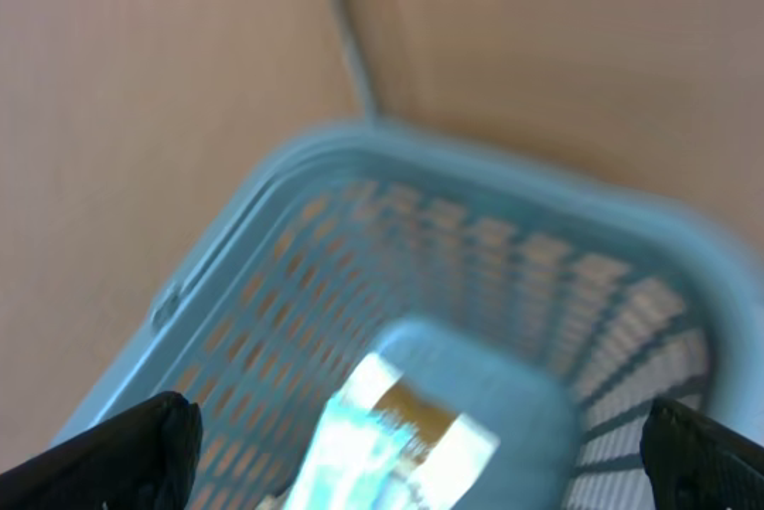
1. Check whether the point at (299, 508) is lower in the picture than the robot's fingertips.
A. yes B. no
A
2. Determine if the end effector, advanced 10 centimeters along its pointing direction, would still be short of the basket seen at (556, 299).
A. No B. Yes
B
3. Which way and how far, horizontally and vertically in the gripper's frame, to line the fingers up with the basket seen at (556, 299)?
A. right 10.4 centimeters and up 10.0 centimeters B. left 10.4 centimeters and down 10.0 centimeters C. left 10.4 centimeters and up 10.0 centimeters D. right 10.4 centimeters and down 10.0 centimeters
D
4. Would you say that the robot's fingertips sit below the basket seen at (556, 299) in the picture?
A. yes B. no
A
